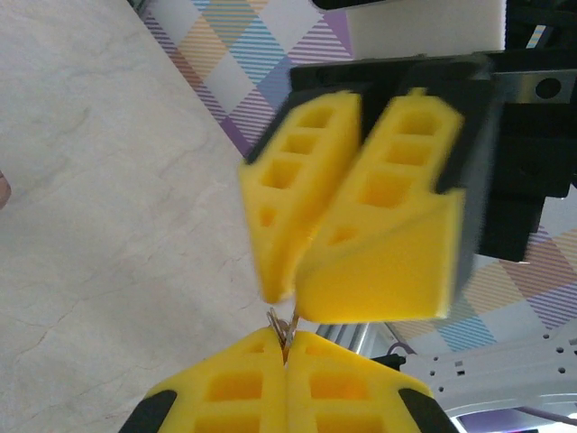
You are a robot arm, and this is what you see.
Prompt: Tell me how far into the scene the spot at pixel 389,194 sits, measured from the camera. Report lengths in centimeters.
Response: 8.1 cm

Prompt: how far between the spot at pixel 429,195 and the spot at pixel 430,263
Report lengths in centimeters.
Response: 1.5 cm

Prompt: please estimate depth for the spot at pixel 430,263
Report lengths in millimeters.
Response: 75 mm

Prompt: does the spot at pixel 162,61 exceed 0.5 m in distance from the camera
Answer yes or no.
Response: Yes

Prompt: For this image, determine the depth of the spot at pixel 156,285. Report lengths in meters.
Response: 0.412 m

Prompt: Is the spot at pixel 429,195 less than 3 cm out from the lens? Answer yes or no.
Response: No

